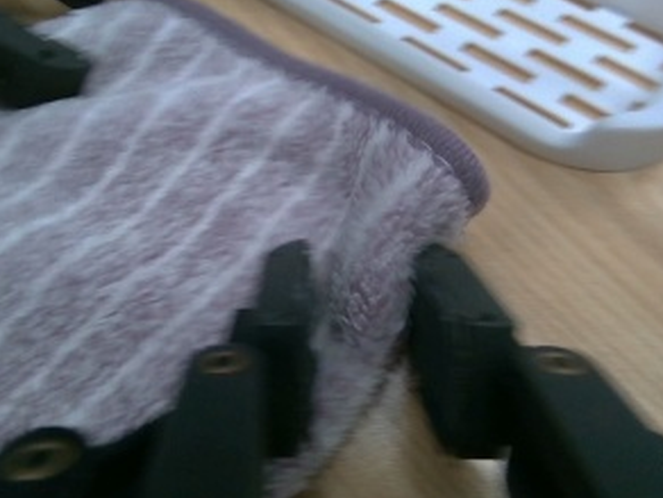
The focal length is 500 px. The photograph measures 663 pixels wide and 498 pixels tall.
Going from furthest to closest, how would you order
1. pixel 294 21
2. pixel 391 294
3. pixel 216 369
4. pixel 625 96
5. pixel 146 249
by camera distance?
pixel 294 21 → pixel 625 96 → pixel 146 249 → pixel 391 294 → pixel 216 369

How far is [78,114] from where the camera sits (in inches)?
4.96

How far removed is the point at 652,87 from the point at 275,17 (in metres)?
0.111

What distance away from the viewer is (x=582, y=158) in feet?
0.411

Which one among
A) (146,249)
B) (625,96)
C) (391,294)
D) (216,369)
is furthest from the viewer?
(625,96)

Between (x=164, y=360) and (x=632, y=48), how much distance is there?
14.8 cm

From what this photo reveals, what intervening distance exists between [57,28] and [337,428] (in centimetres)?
13.1

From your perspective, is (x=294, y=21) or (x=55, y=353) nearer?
(x=55, y=353)

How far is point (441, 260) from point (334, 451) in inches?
1.73

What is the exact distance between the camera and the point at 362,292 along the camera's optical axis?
0.088m

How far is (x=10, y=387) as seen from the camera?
9.9 cm

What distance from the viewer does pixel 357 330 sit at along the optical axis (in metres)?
0.088

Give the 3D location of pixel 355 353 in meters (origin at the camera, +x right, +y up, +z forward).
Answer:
(0.004, -0.018, 0.087)

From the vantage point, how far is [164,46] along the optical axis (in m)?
0.134

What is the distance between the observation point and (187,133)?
0.125 metres

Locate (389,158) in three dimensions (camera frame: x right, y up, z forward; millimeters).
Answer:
(11, 18, 98)

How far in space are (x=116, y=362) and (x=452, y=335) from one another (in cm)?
7.0

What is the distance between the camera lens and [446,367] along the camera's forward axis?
75 millimetres

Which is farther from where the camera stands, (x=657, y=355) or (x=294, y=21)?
(x=294, y=21)

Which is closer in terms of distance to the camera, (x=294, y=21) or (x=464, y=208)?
(x=464, y=208)

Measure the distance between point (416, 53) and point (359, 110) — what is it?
4.8 cm

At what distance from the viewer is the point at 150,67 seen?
0.436 ft

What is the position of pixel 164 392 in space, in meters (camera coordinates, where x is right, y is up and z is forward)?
(-0.029, -0.025, 0.084)
